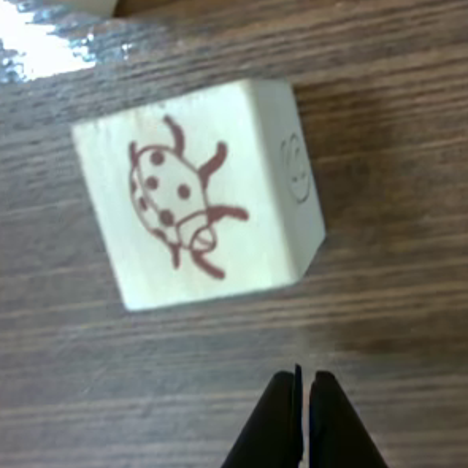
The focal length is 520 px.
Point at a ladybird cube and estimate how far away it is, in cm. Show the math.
Pixel: (194, 161)
Opposite edges: (178, 97), (228, 296)
Span in the image = √((228 − 178)² + (296 − 97)²) = 205 px
Real span ≈ 3.0 cm
Distance = focal length × real span / span in the image = 520 × 3.0 / 205 = 7.6 cm
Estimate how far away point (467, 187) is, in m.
0.097
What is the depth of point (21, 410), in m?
0.127
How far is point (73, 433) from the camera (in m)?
0.125
